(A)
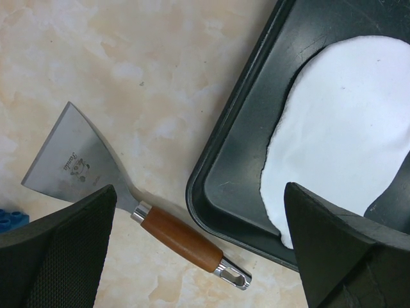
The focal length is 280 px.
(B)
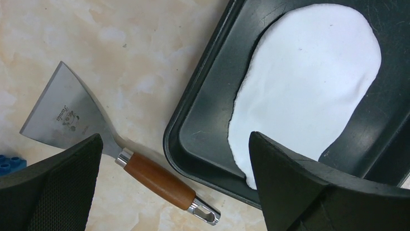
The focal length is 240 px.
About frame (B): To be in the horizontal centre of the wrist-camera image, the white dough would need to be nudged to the left.
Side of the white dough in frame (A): right.
